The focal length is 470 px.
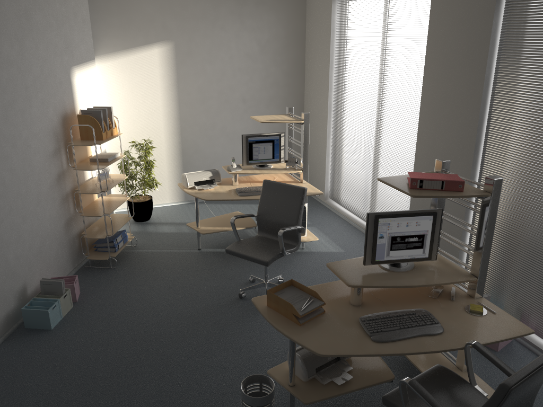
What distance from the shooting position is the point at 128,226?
6.26 m

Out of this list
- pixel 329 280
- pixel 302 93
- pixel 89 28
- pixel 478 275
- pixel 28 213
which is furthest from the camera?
pixel 302 93

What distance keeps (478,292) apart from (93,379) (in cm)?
280

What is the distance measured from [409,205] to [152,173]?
365 cm

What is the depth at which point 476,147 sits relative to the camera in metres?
4.13

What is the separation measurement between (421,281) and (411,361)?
0.78m

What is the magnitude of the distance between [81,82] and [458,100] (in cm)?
386

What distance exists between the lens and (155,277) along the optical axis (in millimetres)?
4929

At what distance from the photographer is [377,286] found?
2.99 metres

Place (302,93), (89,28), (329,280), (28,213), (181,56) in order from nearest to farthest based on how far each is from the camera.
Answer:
(28,213)
(329,280)
(89,28)
(181,56)
(302,93)

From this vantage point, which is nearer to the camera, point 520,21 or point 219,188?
point 520,21

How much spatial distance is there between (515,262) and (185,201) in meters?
4.65

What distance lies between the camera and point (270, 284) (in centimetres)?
459

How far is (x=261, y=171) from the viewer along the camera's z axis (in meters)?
5.50

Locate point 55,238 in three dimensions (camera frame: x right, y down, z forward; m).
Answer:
(-2.15, 0.35, 4.70)

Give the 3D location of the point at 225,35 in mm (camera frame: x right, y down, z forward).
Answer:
(-641, -2354, 6574)

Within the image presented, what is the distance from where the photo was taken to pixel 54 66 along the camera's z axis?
180 inches

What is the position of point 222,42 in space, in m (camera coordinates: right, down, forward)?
(-0.69, -2.26, 6.59)

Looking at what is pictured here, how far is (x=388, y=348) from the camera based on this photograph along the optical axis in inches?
104

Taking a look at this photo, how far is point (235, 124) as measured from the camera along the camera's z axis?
7.03 m

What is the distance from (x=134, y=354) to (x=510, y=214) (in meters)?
3.29

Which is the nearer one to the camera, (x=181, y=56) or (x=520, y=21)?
(x=520, y=21)

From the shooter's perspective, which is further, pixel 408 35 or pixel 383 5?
pixel 383 5
